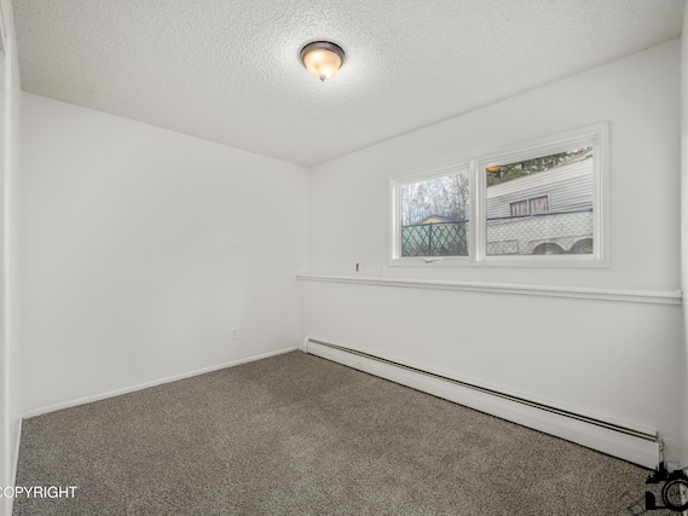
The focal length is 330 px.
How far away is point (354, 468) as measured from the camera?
1821 millimetres

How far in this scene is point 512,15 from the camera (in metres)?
1.75

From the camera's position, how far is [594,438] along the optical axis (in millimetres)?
2047

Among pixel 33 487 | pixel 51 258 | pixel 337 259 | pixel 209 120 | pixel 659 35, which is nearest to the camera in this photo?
pixel 33 487

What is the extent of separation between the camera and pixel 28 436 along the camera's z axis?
2064 millimetres

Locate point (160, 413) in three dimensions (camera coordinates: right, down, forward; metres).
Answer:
(-1.39, 1.17, 2.41)

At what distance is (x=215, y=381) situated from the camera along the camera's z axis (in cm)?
307

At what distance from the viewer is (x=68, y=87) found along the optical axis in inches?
90.6

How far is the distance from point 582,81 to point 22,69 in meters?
3.72

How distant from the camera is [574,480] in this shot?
177 centimetres

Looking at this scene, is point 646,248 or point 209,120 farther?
point 209,120

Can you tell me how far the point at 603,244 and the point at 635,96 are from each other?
915 millimetres

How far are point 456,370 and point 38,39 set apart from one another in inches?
143

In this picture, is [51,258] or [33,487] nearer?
[33,487]

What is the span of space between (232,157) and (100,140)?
121 cm

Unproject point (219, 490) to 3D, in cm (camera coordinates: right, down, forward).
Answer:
(-63, 117, 163)

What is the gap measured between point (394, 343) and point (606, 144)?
7.37 feet

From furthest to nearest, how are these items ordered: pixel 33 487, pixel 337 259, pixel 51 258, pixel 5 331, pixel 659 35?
pixel 337 259
pixel 51 258
pixel 659 35
pixel 33 487
pixel 5 331

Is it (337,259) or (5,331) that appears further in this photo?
(337,259)

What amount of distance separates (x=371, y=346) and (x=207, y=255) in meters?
1.96

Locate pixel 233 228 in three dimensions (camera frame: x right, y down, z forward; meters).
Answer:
(-1.22, -0.32, 3.58)

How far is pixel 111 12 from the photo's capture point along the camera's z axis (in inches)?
65.3

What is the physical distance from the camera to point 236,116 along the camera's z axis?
285 cm
